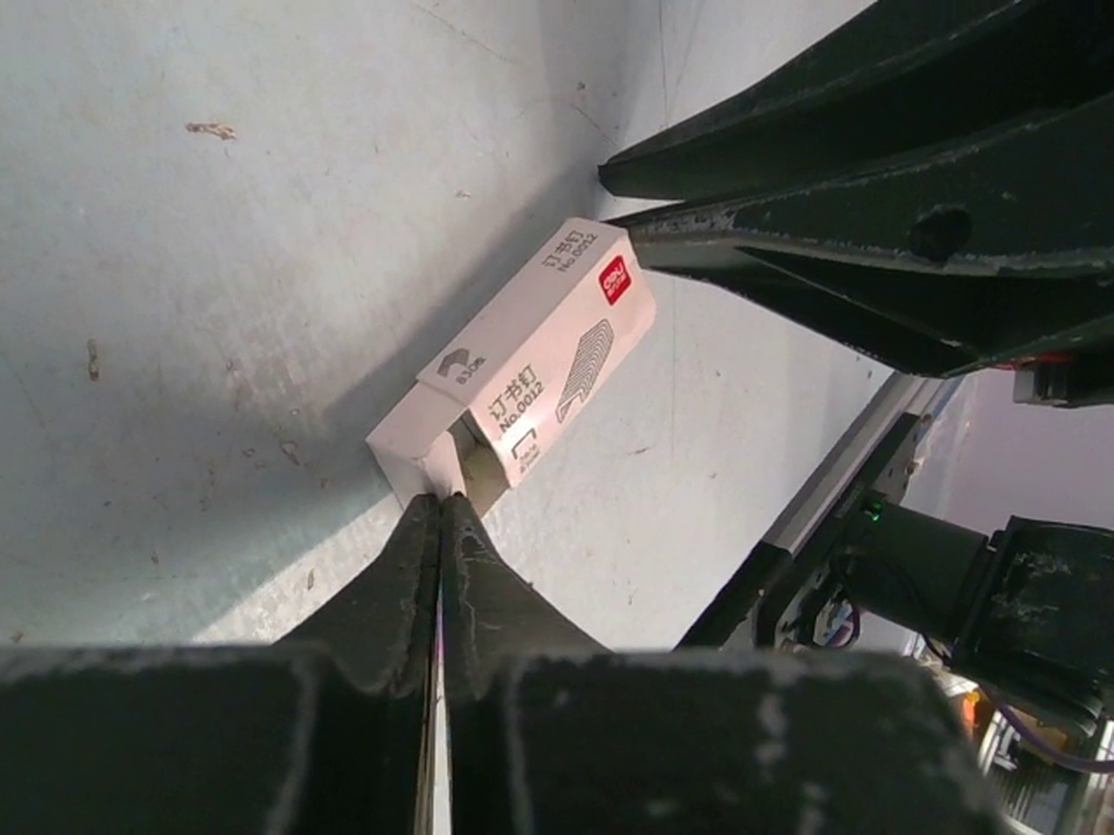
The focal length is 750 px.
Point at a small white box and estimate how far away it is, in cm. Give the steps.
Pixel: (507, 383)
Opposite edges: (399, 500), (634, 257)
Span in the image = sqrt((634 - 399)^2 + (500 - 257)^2) = 338 px
Physical span ≈ 7.1 cm
Depth = focal length * physical span / span in the image = 750 * 7.1 / 338 = 15.8 cm
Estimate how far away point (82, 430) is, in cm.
10.7
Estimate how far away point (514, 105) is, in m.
0.150
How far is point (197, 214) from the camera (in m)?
0.110
